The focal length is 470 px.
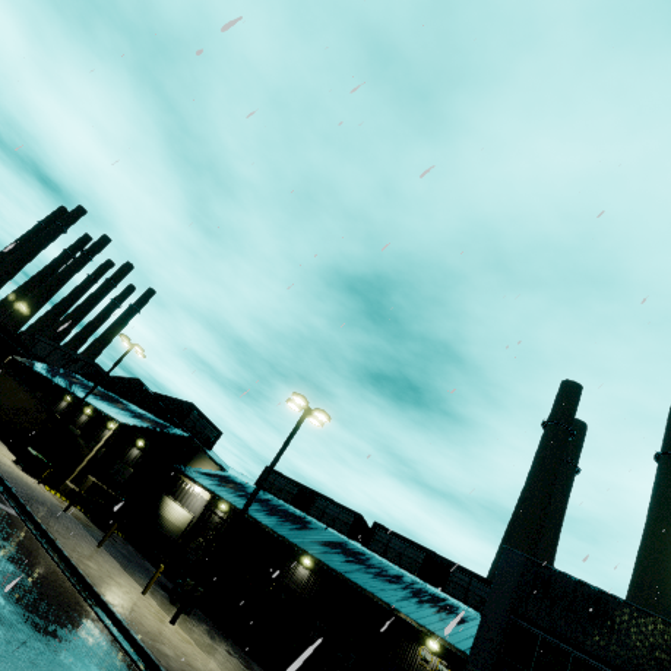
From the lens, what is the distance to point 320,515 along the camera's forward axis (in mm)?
39668

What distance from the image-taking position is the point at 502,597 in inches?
869

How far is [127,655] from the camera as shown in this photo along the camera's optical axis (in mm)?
12765

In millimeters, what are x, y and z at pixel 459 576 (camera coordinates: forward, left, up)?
(33247, -7945, -15694)

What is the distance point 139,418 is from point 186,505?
8.07m

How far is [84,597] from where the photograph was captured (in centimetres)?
1442

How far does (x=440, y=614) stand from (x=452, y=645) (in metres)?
3.62

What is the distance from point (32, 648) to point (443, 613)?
74.1 ft

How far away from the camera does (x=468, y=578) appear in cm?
3301

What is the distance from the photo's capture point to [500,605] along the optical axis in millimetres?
21897

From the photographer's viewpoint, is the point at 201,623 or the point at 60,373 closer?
the point at 201,623

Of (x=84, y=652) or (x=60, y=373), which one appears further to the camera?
(x=60, y=373)

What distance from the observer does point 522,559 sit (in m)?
22.7

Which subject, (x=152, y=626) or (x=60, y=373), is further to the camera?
(x=60, y=373)

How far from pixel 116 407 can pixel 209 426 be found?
8470 mm

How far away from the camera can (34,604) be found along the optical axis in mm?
11241

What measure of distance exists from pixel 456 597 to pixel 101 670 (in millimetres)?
26866

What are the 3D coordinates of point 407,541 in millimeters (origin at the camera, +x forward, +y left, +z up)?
(35736, -4906, -14628)

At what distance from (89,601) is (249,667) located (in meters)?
11.7

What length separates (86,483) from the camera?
102 ft

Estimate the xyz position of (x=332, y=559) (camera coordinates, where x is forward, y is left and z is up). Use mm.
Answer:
(28633, 354, -12831)

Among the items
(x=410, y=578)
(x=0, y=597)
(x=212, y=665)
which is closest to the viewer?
(x=0, y=597)

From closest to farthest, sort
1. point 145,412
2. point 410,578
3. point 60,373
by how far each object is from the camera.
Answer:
point 410,578
point 145,412
point 60,373
